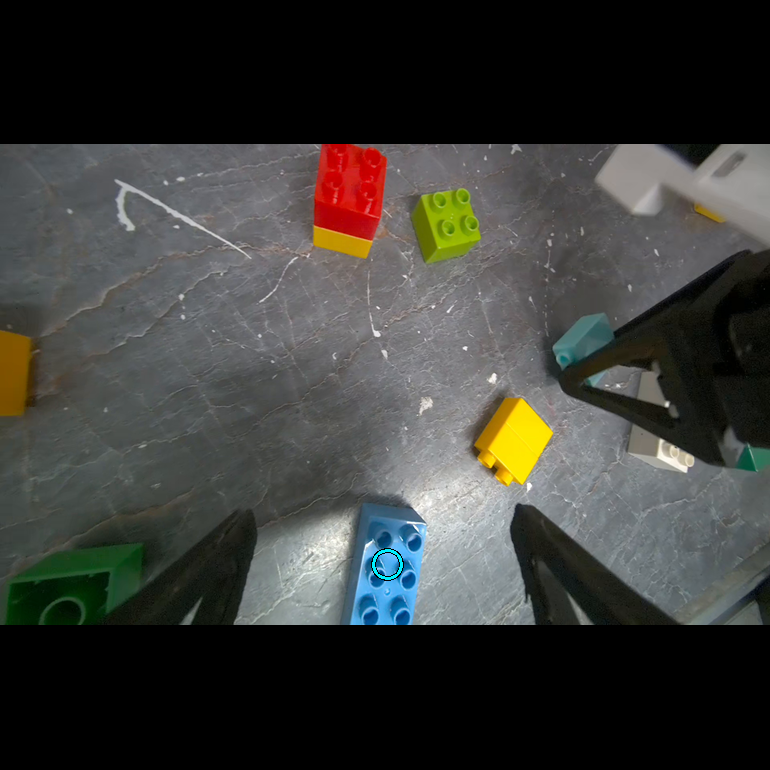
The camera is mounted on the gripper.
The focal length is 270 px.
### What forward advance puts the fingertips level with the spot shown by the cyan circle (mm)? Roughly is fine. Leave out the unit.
16

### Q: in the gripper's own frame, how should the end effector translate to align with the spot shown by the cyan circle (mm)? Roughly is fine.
2 right, 49 down

